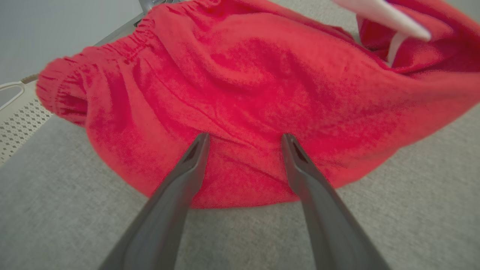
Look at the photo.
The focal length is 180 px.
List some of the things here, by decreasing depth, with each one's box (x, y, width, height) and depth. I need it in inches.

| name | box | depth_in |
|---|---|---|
| red cloth | [37, 0, 443, 208] | 4.3 |
| white plastic object | [332, 0, 100, 66] | 3.0 |

